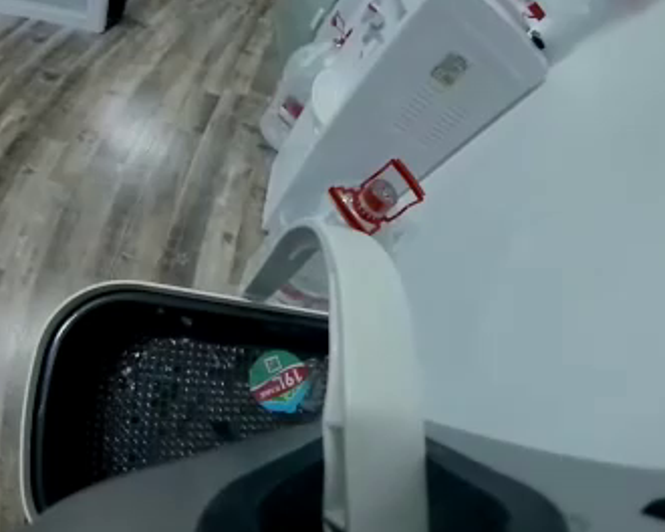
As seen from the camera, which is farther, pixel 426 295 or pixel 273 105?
pixel 273 105

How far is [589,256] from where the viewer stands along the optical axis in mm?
349

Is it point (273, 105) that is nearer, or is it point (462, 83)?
point (462, 83)

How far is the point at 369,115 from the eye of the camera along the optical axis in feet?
1.91

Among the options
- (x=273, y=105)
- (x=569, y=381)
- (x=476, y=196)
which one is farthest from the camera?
(x=273, y=105)

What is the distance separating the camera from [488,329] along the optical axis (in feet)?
1.59

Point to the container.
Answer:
(49,355)

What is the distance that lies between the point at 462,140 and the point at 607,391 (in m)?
0.56

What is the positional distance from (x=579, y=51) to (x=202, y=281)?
1.03 m

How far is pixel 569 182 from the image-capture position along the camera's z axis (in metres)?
0.39

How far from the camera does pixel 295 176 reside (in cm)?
75.2

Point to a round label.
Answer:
(289, 381)

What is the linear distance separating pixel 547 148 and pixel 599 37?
24.8 centimetres

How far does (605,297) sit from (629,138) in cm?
24.5

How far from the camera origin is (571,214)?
1.264ft

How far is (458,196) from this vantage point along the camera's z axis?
0.62 metres

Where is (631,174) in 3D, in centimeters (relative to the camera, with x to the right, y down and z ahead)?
(41.7, -13.3, 30.4)

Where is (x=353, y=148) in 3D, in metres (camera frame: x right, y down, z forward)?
(0.045, -0.266, 0.659)

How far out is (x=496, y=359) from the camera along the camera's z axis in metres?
0.45
